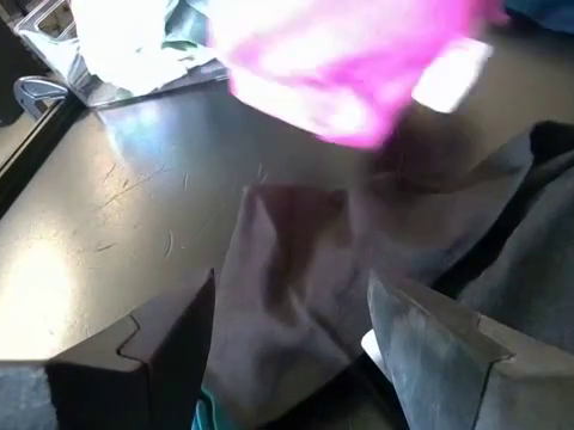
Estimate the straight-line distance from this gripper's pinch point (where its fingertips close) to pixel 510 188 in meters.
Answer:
0.117

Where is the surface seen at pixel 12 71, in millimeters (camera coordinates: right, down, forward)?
(-2209, -1161, 2959)

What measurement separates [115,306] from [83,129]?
0.921 ft

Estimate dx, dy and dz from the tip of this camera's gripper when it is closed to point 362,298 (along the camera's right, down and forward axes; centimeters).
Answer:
(3.3, 2.0, 7.8)

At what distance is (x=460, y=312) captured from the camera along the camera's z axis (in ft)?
0.262

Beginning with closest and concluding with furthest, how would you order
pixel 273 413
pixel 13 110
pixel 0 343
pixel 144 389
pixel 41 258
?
1. pixel 144 389
2. pixel 273 413
3. pixel 0 343
4. pixel 41 258
5. pixel 13 110

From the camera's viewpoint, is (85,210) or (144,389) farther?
(85,210)

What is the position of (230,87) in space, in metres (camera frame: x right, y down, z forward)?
(-0.060, -0.132, 0.401)

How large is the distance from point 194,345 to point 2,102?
12.172 ft

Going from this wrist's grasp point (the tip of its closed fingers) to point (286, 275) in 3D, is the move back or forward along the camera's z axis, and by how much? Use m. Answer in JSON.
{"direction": "forward", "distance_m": 0.105}

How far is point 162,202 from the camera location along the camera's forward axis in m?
0.309

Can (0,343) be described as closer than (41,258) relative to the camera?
Yes

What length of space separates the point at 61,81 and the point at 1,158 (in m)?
2.727

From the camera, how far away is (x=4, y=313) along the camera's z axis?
0.274 m

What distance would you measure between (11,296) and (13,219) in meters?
0.109

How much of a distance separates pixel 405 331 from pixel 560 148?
5.83 inches

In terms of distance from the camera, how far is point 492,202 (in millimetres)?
177

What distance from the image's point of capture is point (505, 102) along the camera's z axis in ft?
0.905

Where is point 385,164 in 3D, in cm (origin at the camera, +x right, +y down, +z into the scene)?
(6.6, -3.4, 26.7)

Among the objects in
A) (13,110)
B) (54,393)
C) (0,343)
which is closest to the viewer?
(54,393)

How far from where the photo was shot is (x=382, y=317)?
0.325 feet

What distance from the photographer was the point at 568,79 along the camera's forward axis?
0.894 feet

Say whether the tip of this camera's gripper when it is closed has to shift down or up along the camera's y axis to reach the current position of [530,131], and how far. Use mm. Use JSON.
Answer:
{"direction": "up", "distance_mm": 57}

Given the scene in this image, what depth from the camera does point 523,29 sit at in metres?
0.325

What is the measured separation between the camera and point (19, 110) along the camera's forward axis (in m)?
3.023

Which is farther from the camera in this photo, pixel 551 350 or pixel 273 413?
pixel 273 413

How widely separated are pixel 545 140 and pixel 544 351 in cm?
15.2
